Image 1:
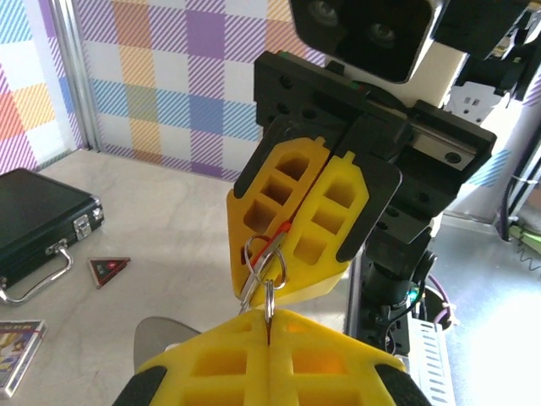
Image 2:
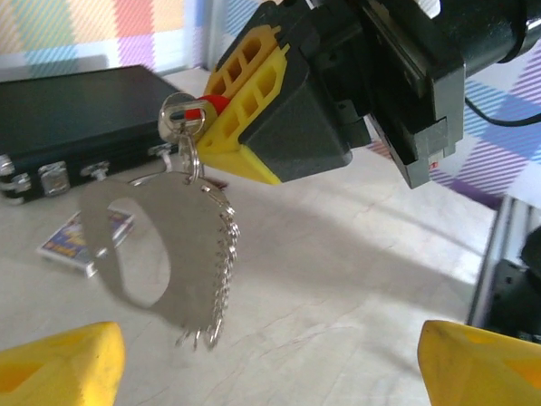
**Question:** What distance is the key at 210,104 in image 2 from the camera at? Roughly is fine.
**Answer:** 15cm.

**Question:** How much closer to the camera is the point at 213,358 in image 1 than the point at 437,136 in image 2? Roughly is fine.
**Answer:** 5cm.

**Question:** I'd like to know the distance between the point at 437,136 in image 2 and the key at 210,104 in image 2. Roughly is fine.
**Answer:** 9cm.

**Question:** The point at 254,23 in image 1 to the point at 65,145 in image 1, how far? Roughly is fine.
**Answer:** 57cm.

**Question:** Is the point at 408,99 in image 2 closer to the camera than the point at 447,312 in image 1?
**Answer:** Yes.

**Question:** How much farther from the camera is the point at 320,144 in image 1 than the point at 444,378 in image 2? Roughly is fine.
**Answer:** 4cm.

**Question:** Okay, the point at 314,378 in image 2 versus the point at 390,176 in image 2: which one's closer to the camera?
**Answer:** The point at 314,378 in image 2.

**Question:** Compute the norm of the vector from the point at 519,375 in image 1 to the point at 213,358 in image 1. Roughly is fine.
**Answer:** 54cm.

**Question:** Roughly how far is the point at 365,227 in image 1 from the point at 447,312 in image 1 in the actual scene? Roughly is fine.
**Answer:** 48cm.

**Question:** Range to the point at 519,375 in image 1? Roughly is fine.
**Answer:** 43cm.

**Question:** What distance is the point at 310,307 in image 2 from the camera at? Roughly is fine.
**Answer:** 39cm.

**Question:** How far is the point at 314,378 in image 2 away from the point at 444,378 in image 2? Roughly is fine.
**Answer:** 28cm.

